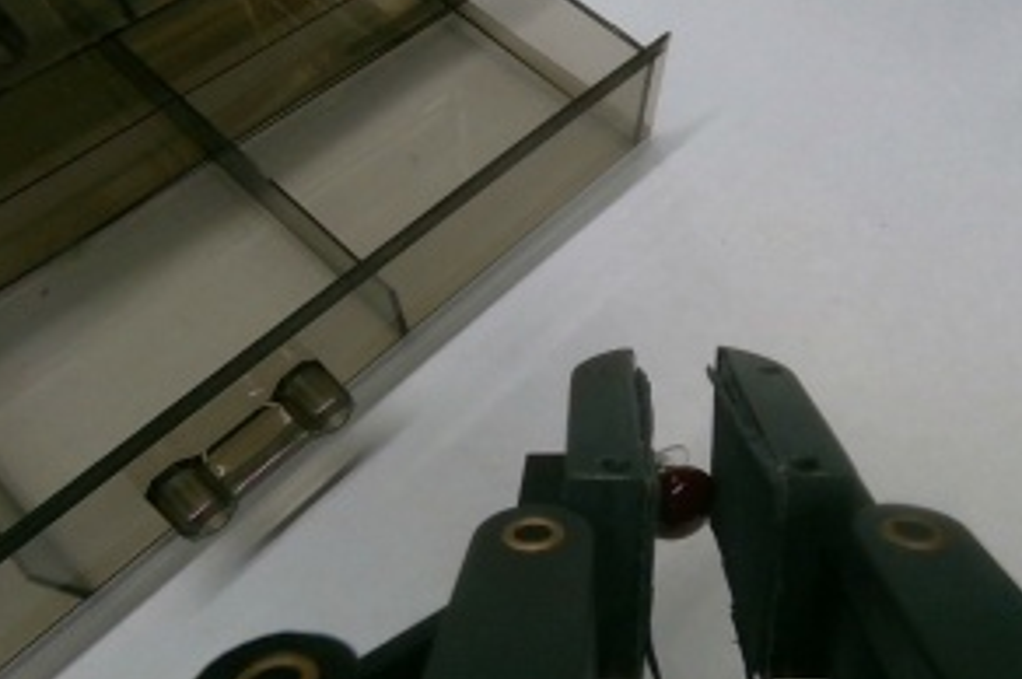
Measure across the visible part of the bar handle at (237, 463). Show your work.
Physical size ≈ 3.4 cm
Opposite edges: (166, 520), (338, 383)
Size in pixels = √((338 − 166)² + (520 − 383)²) = 220 px
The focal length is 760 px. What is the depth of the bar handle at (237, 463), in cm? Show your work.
Distance = focal length × physical size / size in pixels = 760 × 3.4 / 220 = 11.7 cm
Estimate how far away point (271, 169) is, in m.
0.174
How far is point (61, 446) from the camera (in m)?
0.142
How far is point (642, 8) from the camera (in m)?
0.207
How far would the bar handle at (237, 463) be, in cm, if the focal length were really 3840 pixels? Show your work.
Distance = focal length × physical size / size in pixels = 3840 × 3.4 / 220 = 59.3 cm
